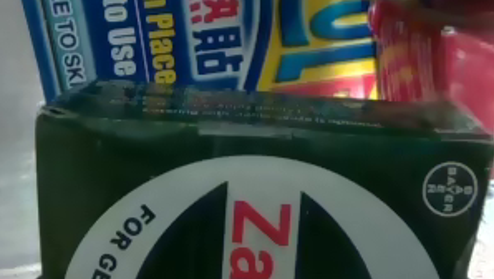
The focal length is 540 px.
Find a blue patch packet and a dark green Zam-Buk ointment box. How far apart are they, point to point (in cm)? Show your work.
Blue patch packet: pixel (168, 0), depth ≈ 11.4 cm
Dark green Zam-Buk ointment box: pixel (259, 216), depth ≈ 6.8 cm
Difference in the image plane ≈ 4.0 cm
Depth difference = 11.4 − 6.8 = 4.6 cm
Distance = √(difference in the image plane² + depth difference²) = √(4.0² + 4.6²) = 6.1 cm
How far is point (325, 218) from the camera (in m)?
0.068
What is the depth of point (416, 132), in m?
0.067
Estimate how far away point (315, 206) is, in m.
0.068
